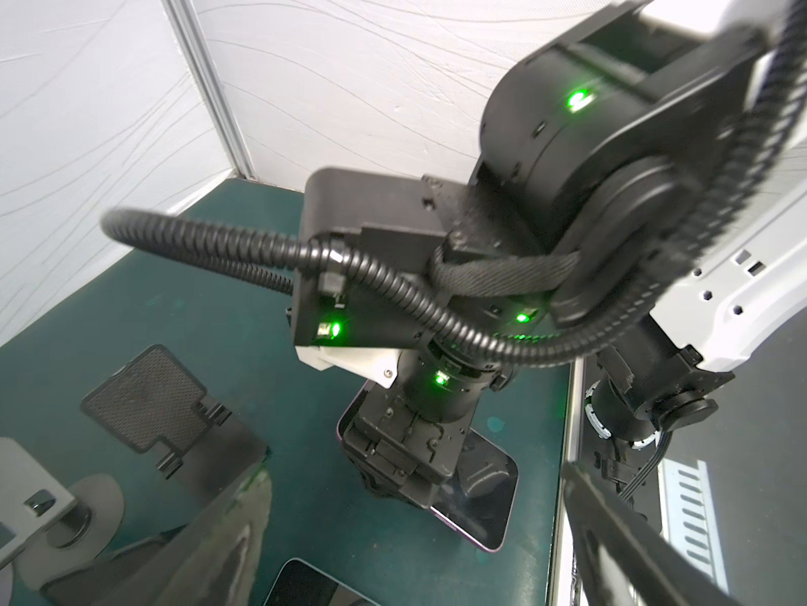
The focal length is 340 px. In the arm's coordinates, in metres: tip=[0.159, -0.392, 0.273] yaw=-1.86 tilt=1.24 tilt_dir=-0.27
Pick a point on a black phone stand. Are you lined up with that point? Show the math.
Black phone stand: at (157, 399)
Spot straight below the gripper: (422, 591)
Gap right in the image ≈ -0.232 m
Gap up in the image ≈ 0.119 m
Image right, in the arm's axes = (cos(yaw), sin(yaw)) = (cos(-1.86), sin(-1.86)) = (-0.285, -0.958)
Image up, in the arm's axes = (-sin(yaw), cos(yaw)) = (0.958, -0.285)
Move = gap right * image right + gap up * image up = -0.232 * (-0.285, -0.958) + 0.119 * (0.958, -0.285) = (0.180, 0.188) m
Goal = tip + move = (0.159, -0.392) + (0.180, 0.188) = (0.339, -0.204) m
Length of the move = sqrt(0.180^2 + 0.188^2) = 0.260 m
Lined up (within 0.02 m)? 0.260 >= 0.02, so no
